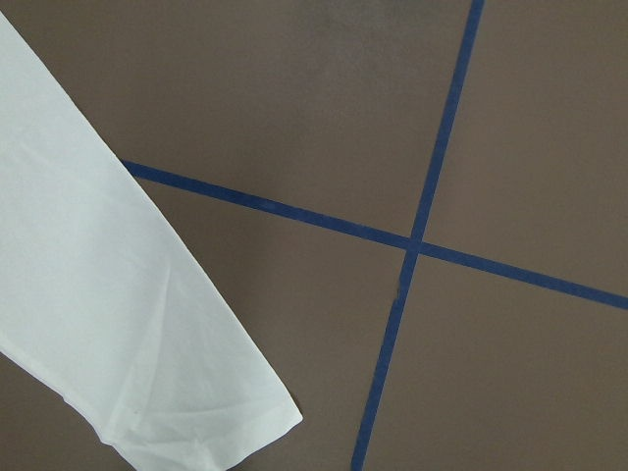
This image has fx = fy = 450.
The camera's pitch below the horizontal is 87 deg.
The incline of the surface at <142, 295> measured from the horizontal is 1 deg.
